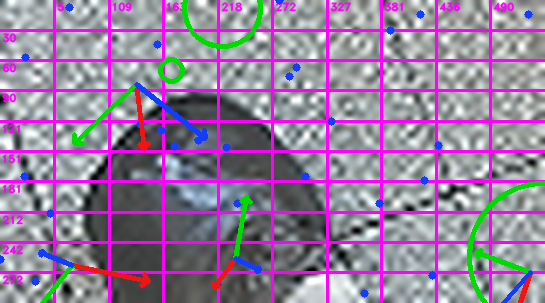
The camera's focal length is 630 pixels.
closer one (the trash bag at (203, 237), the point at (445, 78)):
The trash bag at (203, 237)
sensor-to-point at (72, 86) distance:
87.7 cm
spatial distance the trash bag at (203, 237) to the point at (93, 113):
25.6 cm
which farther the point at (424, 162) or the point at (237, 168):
The point at (424, 162)
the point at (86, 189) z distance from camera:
86.0 cm
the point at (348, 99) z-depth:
91.6 cm
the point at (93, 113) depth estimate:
87.5 cm
